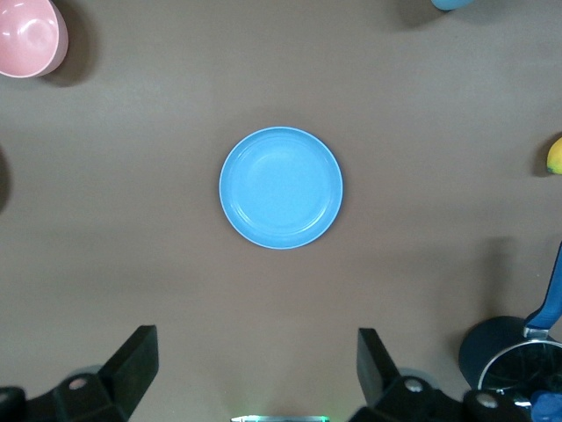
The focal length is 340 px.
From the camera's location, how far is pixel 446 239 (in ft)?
1.912

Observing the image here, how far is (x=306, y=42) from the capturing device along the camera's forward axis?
52.5 centimetres

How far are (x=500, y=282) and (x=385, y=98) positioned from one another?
38.2cm

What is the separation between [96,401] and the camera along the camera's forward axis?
0.324 feet

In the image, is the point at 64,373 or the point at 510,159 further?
the point at 64,373

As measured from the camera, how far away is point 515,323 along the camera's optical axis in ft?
1.907

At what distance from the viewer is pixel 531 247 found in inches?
22.82

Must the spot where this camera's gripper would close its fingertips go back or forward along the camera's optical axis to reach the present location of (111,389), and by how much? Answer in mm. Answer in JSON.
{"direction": "back", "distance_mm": 51}

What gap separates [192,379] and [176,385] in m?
0.036

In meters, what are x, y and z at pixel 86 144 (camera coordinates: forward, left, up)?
(0.574, 0.335, 0.115)

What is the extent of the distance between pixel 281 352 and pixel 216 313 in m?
0.145

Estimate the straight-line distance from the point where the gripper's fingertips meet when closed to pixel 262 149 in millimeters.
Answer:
424

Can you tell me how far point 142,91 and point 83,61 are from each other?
4.13 inches

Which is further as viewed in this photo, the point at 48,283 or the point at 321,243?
the point at 48,283

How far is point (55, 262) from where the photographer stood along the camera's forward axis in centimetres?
62.3

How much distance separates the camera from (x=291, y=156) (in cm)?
55.7

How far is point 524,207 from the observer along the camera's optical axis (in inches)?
22.26

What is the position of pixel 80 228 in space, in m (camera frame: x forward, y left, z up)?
(0.607, 0.365, -0.028)

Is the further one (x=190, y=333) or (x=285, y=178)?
(x=190, y=333)

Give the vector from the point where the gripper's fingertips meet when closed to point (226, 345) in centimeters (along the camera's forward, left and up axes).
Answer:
(48.1, 9.6, -19.3)

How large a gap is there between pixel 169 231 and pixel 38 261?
0.260 m

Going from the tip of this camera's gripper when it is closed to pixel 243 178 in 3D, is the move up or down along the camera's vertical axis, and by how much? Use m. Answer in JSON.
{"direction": "up", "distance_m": 0.117}

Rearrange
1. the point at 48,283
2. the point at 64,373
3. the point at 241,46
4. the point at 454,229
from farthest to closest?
the point at 64,373
the point at 48,283
the point at 454,229
the point at 241,46

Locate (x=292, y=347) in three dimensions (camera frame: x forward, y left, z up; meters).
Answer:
(0.640, -0.018, -0.255)

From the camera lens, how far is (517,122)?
1.762 feet

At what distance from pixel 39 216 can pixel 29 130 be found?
15.1 cm

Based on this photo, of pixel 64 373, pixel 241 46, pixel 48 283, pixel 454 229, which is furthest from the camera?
pixel 64 373
